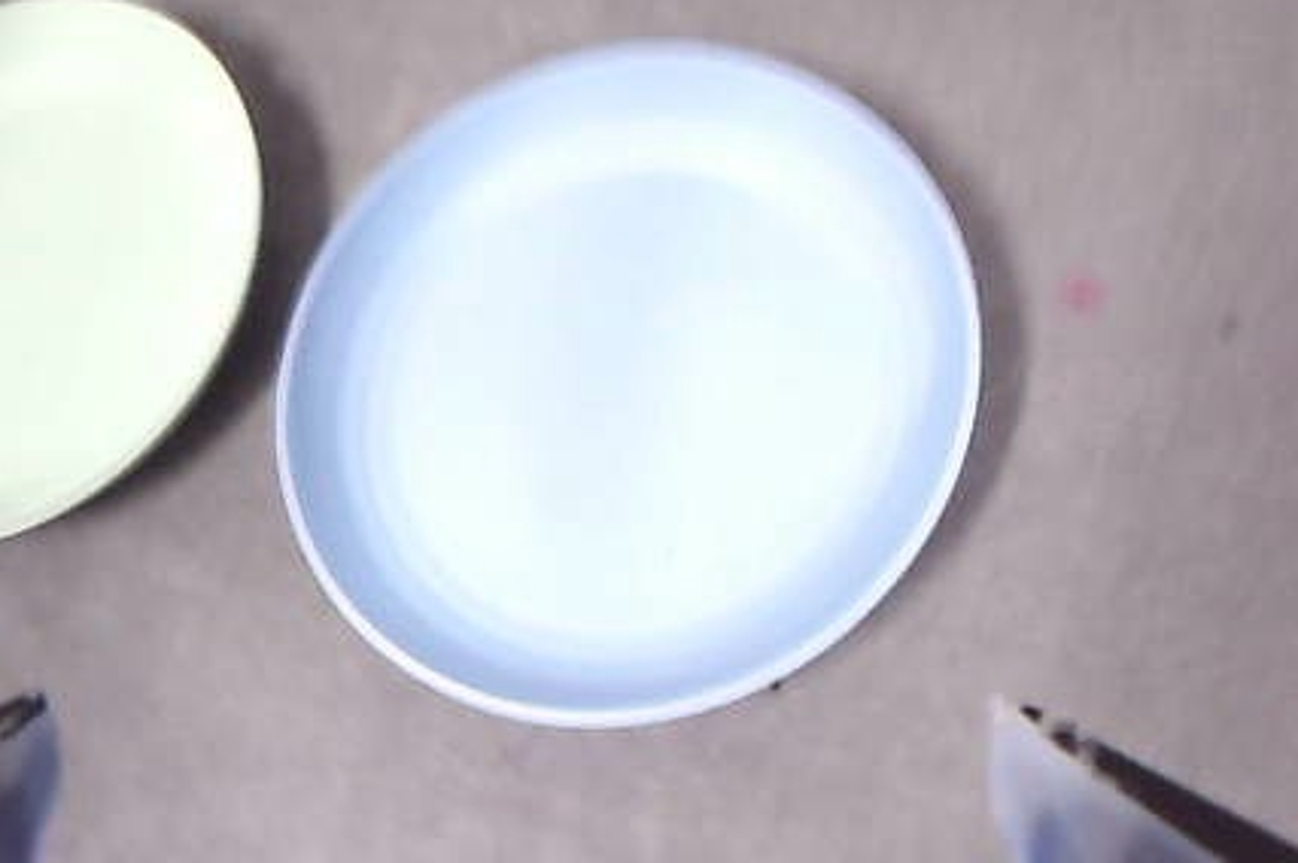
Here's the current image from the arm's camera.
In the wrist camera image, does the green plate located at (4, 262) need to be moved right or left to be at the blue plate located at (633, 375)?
Right.

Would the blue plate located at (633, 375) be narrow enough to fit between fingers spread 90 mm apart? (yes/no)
No.

